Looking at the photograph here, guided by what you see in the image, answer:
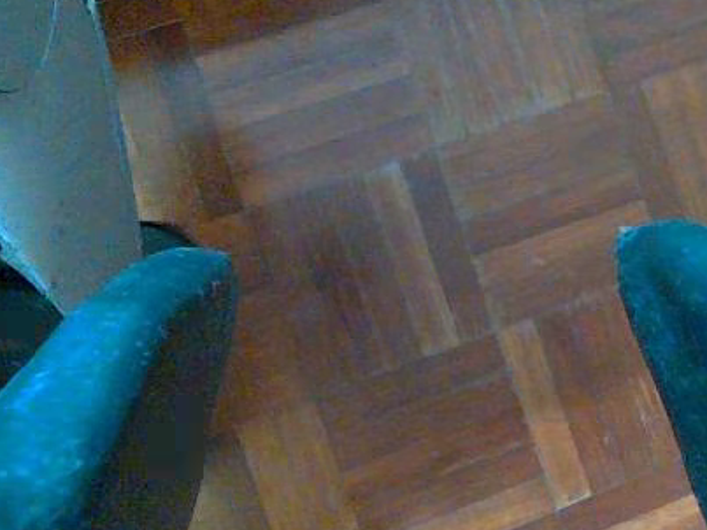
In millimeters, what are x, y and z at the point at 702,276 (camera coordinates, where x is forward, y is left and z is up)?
(75, -39, -1)

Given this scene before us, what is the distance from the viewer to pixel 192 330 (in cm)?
8.3

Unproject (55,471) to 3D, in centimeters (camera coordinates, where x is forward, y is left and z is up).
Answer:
(6.1, 2.4, -1.7)

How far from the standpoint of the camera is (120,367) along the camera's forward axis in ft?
0.23

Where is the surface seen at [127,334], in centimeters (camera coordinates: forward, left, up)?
(7.4, 2.2, -0.7)

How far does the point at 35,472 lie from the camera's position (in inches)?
2.37

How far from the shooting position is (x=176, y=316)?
79 millimetres

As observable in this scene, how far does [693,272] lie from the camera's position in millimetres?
76

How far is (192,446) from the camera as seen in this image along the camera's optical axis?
86 millimetres

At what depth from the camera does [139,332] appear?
0.07m

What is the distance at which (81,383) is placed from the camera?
2.64 inches

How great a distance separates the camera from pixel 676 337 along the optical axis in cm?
8.1
